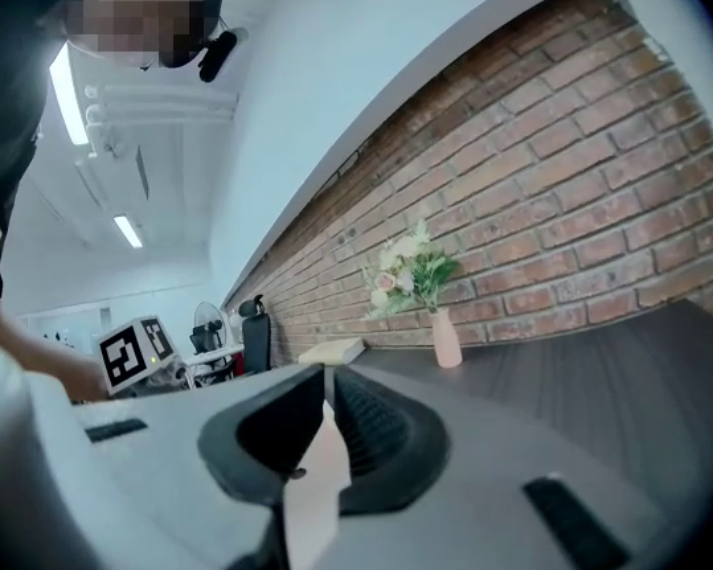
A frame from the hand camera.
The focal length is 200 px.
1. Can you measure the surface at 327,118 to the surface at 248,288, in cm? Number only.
196.4
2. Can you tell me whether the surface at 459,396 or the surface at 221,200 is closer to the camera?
surface at 459,396
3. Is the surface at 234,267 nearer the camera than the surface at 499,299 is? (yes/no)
no
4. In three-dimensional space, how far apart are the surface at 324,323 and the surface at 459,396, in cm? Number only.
76.3
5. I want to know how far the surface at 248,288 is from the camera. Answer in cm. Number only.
202.2
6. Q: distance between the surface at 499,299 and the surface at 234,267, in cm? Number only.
205.4
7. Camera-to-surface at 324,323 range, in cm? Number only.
100.3
